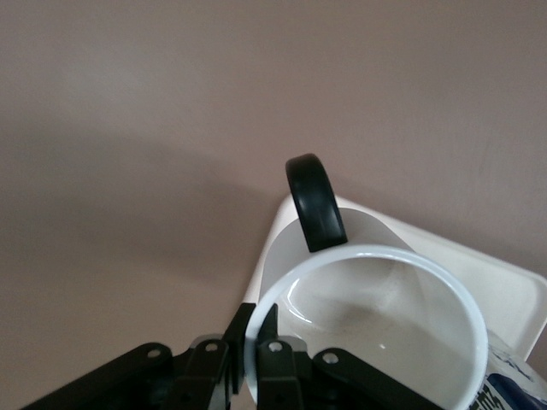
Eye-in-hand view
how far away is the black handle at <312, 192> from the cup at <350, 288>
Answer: 97 millimeters
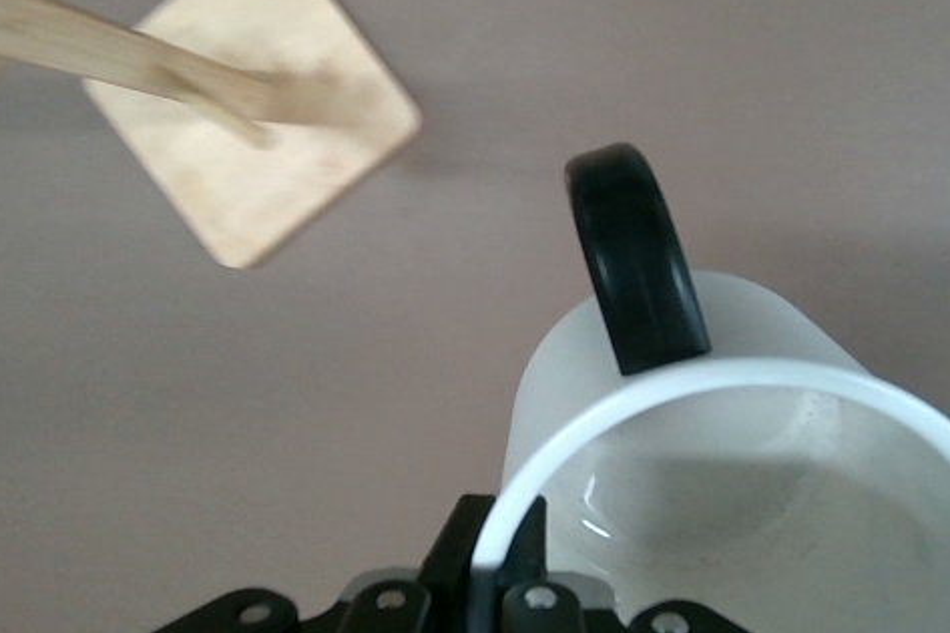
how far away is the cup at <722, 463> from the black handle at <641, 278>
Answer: 98 millimeters
